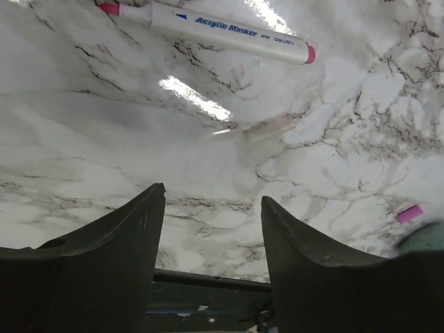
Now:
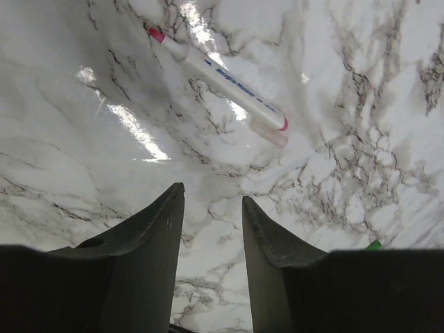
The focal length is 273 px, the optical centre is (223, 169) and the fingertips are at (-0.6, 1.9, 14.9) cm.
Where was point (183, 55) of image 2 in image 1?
[148, 18]
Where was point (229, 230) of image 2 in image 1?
[290, 188]
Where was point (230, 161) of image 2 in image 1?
[261, 118]
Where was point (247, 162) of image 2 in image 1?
[282, 113]
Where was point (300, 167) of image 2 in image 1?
[353, 98]
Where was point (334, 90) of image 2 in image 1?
out of view
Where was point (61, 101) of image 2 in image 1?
[61, 115]
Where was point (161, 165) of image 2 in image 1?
[187, 144]
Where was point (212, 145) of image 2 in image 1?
[232, 107]
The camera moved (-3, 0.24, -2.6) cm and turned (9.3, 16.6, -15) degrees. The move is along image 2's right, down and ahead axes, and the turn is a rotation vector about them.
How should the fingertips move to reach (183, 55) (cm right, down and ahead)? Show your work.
In image 1: (148, 18)
Lens distortion: small
With the camera's turn undone = (148, 18) rotated by (-9.3, -16.6, 15) degrees = (104, 35)
Disparity in x = 104 - 183 = -79 px
Pixels from centre = 104 - 223 = -119 px
Depth = (focal length · move right - pixels from centre · move ahead) / disparity = (273 · (-3) - (-119) · (-2.6)) / (-79) = (-819 - 309.4) / (-79) = -1128.4 / (-79) = 14.3 cm
Right of the camera = (x - centre x) · depth / focal length = (183 - 223) · 14.3 / 273 = -2.1 cm
Down from the camera = (y - centre y) · depth / focal length = (55 - 169) · 14.3 / 273 = -6.0 cm
From the fingertips = (right, down, depth) - fingertips = (-2.1, -6.0, 14.3) - (-0.6, 1.9, 14.9) = (-1.5, -7.9, -0.6) cm
Between the fingers? no
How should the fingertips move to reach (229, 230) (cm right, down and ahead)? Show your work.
In image 1: (290, 188)
Lens distortion: small
With the camera's turn undone = (290, 188) rotated by (-9.3, -16.6, 15) degrees = (198, 239)
Disparity in x = 198 - 229 = -31 px
Pixels from centre = 198 - 223 = -25 px
Depth = (focal length · move right - pixels from centre · move ahead) / disparity = (273 · (-3) - (-25) · (-2.6)) / (-31) = (-819 - 65) / (-31) = -884 / (-31) = 28.5 cm
Right of the camera = (x - centre x) · depth / focal length = (229 - 223) · 28.5 / 273 = 0.6 cm
Down from the camera = (y - centre y) · depth / focal length = (230 - 169) · 28.5 / 273 = 6.4 cm
From the fingertips = (right, down, depth) - fingertips = (0.6, 6.4, 28.5) - (-0.6, 1.9, 14.9) = (1.2, 4.5, 13.6) cm
Between the fingers? no
